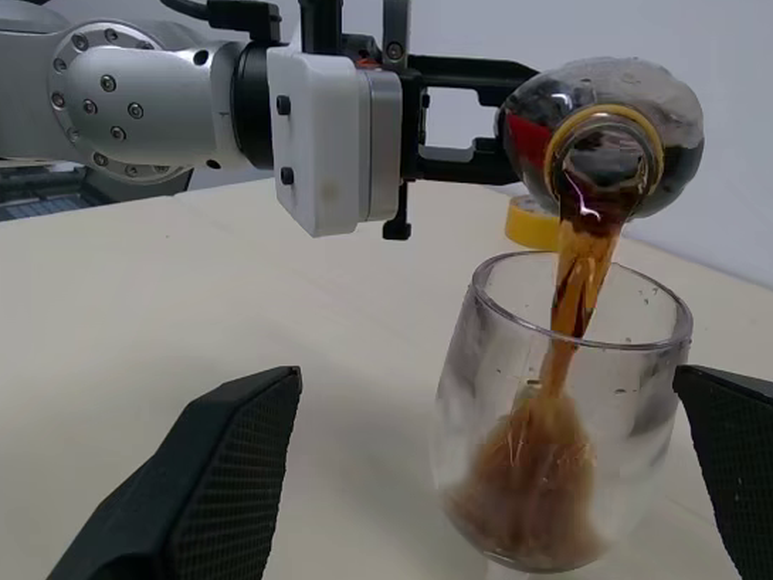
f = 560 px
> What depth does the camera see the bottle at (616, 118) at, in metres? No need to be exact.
~0.13 m.
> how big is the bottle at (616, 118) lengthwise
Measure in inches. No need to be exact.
~2 in.
